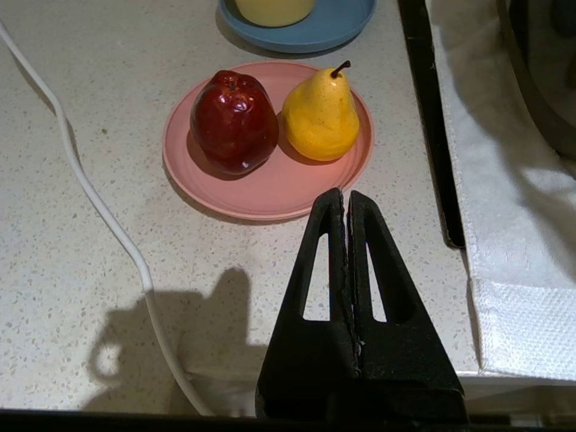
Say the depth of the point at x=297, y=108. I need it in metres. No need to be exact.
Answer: 0.33 m.
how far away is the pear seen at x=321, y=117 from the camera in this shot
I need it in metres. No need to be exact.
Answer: 0.32 m.
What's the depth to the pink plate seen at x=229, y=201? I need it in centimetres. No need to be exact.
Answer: 34 cm.
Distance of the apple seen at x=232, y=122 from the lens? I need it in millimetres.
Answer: 307 mm.
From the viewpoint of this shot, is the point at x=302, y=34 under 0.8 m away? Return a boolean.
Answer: True
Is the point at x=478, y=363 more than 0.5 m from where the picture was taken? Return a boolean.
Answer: False
